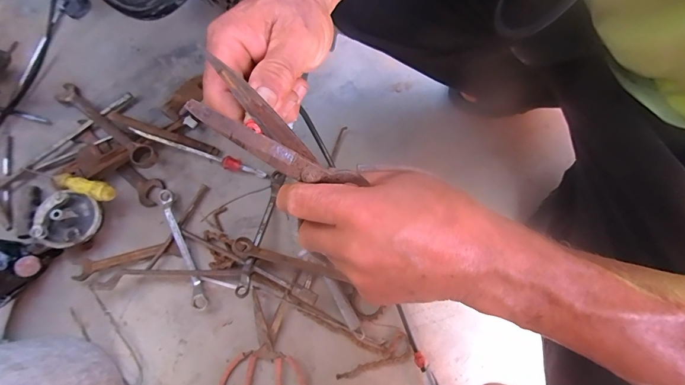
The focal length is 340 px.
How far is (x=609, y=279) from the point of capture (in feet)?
0.603

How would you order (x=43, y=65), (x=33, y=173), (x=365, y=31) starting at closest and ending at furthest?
(x=365, y=31) < (x=33, y=173) < (x=43, y=65)

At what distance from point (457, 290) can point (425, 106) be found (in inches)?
21.32

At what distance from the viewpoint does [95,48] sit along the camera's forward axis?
71.6cm

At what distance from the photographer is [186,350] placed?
1.876ft

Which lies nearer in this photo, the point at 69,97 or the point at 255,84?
the point at 255,84

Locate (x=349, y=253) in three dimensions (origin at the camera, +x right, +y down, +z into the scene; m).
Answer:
(0.004, 0.036, 0.200)

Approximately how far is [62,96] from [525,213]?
0.922 meters

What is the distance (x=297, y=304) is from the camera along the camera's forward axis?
1.890ft

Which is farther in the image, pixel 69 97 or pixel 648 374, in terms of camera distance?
pixel 69 97

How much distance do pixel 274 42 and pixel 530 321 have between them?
0.751ft

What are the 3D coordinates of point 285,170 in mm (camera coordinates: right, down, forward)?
(-36, -14, 217)

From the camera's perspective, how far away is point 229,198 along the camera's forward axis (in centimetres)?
62.7

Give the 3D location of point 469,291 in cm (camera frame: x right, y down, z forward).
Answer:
(7.6, 6.0, 20.4)

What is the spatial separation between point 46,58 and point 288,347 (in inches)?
30.47

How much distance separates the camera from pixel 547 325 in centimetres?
19.6

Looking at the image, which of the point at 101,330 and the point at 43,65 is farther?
the point at 43,65

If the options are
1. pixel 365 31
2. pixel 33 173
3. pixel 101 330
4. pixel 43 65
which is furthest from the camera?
pixel 43 65

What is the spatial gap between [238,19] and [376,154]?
1.502ft

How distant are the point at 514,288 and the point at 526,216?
48.2 centimetres

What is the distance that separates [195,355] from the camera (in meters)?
0.570

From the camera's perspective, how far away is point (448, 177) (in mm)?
638

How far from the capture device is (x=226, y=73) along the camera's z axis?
180 millimetres
